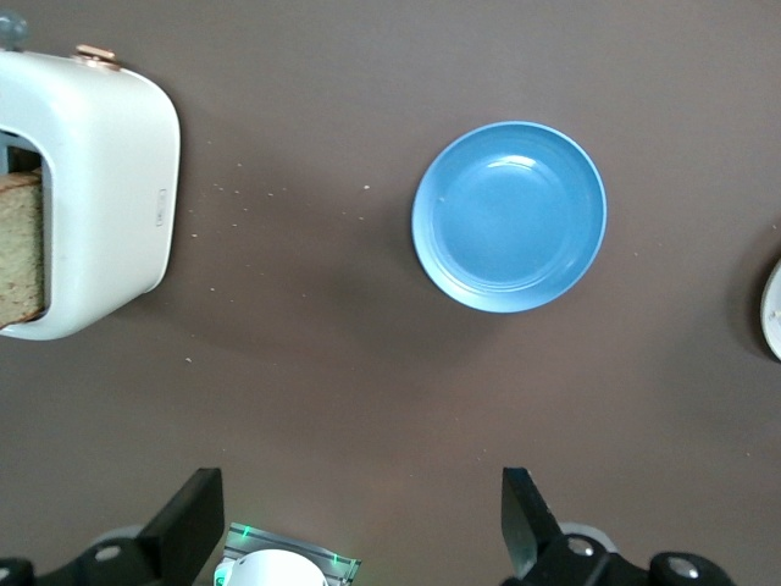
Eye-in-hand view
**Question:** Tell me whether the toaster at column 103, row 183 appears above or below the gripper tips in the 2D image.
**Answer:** above

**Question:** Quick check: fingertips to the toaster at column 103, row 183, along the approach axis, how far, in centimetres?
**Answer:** 21.6 centimetres

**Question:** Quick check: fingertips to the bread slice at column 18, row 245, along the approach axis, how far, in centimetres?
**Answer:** 19.4 centimetres

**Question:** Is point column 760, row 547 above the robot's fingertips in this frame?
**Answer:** no

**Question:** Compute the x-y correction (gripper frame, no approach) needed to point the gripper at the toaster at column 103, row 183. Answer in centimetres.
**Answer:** 21.9 centimetres to the left and 13.4 centimetres up

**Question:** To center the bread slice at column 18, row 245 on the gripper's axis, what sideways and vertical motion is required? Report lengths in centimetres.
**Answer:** 27.2 centimetres to the left and 8.4 centimetres up

